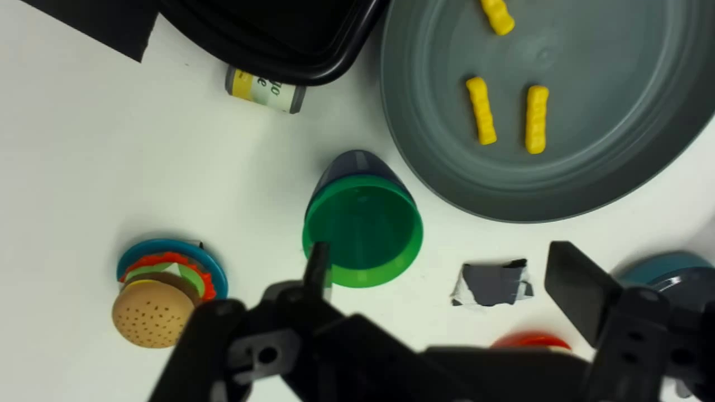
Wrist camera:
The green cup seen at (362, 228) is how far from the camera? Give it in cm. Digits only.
32.9

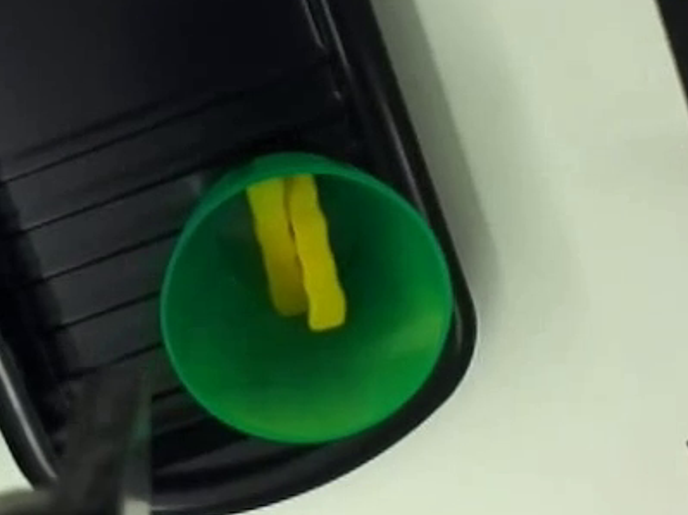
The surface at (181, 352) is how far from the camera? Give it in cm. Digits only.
34.4

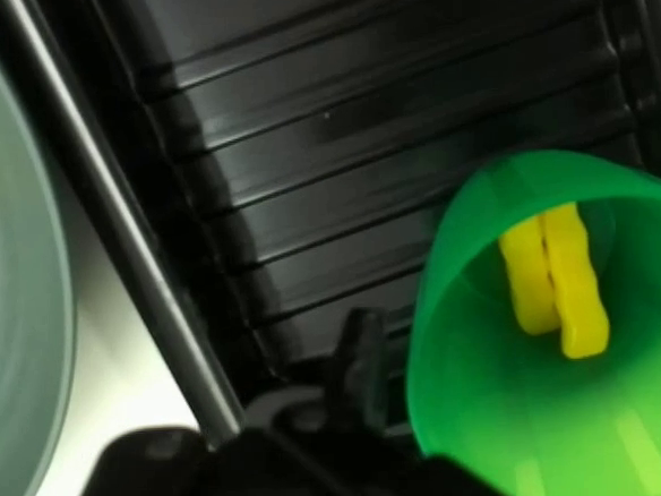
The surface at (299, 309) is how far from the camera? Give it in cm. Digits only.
24.6

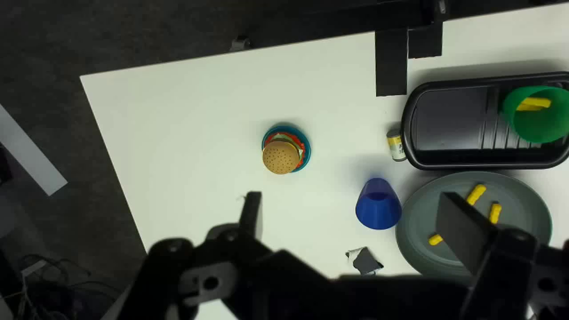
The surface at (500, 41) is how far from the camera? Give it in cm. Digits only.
49.1

